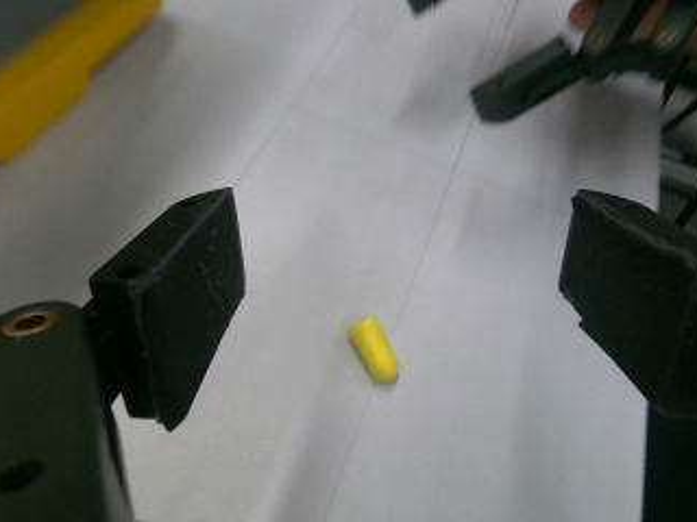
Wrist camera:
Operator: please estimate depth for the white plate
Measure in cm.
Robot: Not in view
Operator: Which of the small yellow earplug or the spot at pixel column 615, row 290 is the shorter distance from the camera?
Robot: The spot at pixel column 615, row 290
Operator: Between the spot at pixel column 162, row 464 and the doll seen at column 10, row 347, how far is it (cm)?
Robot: Doll not found
